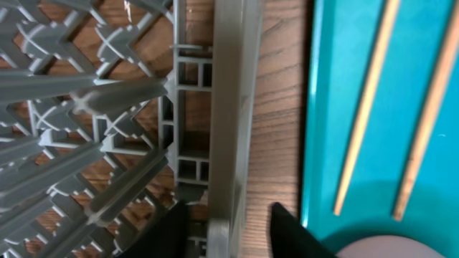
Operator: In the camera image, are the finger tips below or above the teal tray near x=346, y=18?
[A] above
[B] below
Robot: [B]
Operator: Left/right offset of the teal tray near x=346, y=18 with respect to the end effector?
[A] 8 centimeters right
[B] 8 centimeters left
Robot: [A]
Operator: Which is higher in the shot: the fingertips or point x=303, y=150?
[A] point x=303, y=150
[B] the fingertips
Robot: [A]
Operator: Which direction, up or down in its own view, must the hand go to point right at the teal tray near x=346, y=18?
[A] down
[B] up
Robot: [B]
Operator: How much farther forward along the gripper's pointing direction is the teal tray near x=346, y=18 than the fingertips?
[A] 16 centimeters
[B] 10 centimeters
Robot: [B]
